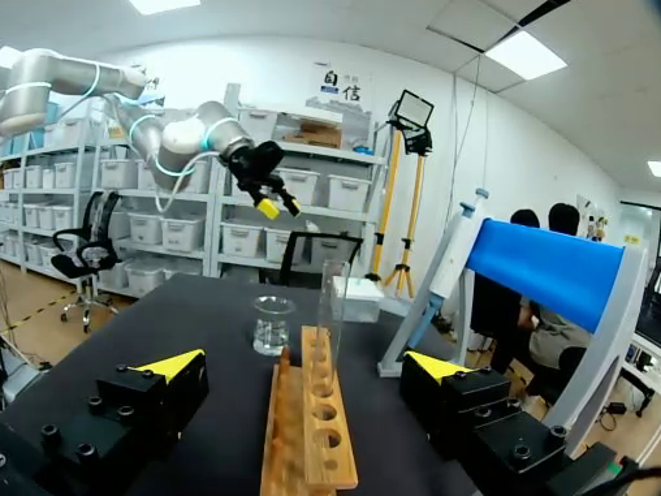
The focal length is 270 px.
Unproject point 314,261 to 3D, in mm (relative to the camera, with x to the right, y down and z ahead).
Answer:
(-96, 76, 1619)

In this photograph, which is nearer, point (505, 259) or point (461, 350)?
point (505, 259)

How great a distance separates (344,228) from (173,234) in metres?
1.350

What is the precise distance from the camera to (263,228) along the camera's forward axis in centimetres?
188.6

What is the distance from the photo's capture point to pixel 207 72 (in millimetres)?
2063

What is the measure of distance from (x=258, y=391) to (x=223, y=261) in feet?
5.570

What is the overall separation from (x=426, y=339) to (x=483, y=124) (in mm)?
2836

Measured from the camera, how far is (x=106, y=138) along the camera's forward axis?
161.6 cm

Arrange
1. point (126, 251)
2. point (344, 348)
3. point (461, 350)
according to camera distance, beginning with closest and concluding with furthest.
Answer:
point (461, 350), point (344, 348), point (126, 251)

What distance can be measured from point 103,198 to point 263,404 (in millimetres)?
2061

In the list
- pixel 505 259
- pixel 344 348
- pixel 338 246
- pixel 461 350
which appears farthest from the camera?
pixel 338 246

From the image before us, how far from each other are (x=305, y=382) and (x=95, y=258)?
1954 millimetres

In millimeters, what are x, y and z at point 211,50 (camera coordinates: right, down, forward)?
(-1117, -1992, 2012)

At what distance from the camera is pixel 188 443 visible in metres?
0.202

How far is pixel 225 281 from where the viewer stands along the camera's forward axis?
72.8 cm

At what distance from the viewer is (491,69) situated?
6.354ft

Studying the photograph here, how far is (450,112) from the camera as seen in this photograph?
2361 millimetres

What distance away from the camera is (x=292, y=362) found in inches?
15.97

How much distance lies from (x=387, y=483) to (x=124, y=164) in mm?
2324

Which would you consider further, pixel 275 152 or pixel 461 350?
pixel 275 152

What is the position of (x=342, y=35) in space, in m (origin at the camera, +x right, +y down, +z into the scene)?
(0.166, -1.983, 2.005)

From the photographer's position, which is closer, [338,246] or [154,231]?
[338,246]

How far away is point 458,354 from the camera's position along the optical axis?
0.415 m
